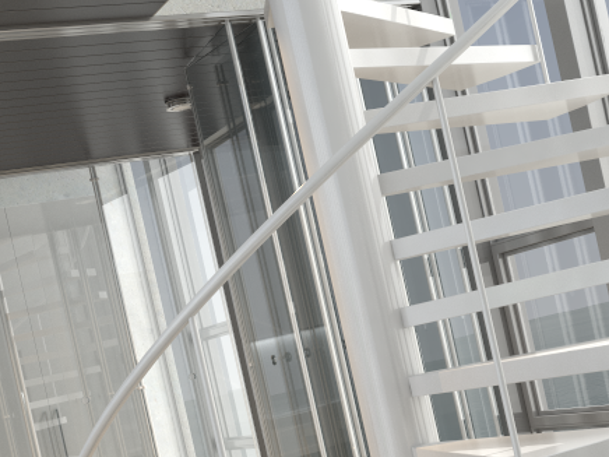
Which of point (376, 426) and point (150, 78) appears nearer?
point (376, 426)

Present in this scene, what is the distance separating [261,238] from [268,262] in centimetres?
235

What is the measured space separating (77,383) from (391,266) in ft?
13.3

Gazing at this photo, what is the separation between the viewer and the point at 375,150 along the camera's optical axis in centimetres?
522

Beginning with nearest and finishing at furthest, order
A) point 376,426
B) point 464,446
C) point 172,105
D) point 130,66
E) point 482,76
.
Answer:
point 464,446 → point 376,426 → point 482,76 → point 130,66 → point 172,105

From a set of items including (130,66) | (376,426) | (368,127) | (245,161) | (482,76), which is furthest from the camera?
(130,66)

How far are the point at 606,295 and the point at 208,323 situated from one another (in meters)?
3.45

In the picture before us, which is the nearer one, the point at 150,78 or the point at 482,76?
the point at 482,76

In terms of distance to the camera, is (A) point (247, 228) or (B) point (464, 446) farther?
(A) point (247, 228)

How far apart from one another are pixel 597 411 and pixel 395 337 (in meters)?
1.65

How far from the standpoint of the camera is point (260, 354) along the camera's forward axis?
211 inches

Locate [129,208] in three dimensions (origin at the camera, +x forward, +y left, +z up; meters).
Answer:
(7.58, 1.04, 0.11)

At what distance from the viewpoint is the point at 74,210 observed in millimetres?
7435

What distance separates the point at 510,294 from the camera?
3.35 metres

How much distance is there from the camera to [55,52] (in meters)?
5.06

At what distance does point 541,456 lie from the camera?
2672 millimetres

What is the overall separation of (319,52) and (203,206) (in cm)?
427

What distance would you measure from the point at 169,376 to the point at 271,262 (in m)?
2.67

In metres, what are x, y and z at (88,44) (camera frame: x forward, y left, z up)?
(5.04, 0.84, 0.72)

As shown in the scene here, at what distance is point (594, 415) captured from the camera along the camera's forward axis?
4.85 metres

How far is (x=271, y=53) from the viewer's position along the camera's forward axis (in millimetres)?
5107

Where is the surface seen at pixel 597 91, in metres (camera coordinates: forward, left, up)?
(3.99, -0.95, 0.44)

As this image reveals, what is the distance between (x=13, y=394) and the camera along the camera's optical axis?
7127 millimetres
